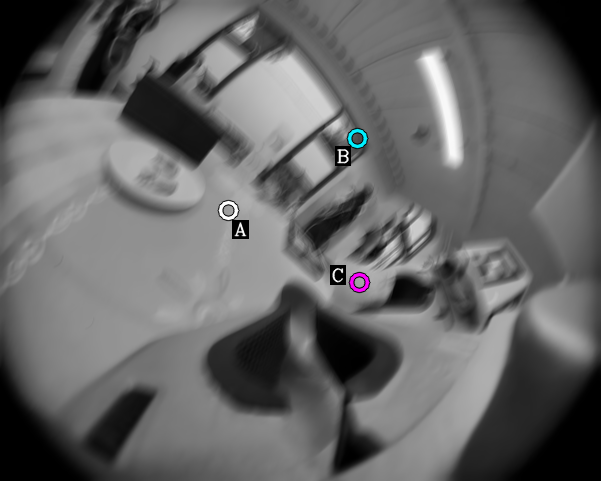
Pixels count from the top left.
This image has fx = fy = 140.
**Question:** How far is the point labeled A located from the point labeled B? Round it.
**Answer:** ~337 cm

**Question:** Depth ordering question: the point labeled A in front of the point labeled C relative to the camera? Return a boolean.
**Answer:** false

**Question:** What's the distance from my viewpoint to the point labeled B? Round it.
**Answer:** ~256 cm

